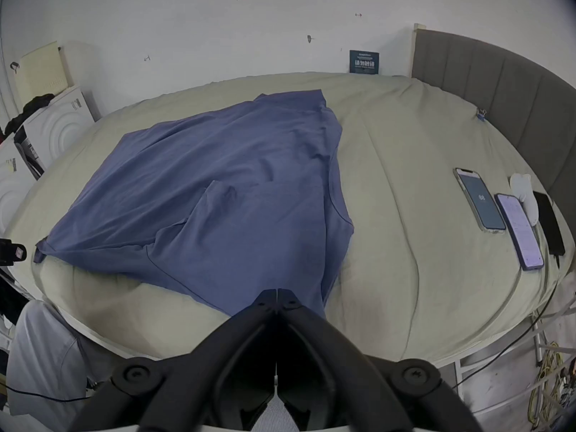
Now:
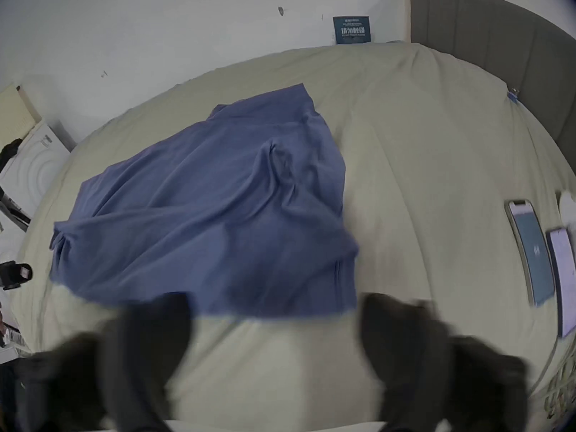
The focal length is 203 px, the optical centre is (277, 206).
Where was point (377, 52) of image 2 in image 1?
[380, 81]
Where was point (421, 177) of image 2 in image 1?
[389, 149]
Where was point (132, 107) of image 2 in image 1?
[167, 92]
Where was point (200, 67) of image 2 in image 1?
[234, 72]
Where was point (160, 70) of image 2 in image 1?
[200, 66]
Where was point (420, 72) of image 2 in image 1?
[410, 97]
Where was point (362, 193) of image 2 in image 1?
[347, 150]
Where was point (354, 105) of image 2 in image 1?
[352, 109]
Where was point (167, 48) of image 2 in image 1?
[210, 48]
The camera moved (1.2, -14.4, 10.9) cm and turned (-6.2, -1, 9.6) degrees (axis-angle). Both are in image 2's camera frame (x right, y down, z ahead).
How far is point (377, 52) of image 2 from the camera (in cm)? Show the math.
Match in image 1: (380, 81)
Lens distortion: too large to triangulate
Depth ≈ 49.6 cm
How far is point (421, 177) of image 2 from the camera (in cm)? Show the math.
Match in image 1: (389, 149)
Lens distortion: too large to triangulate
Depth ≈ 21.6 cm
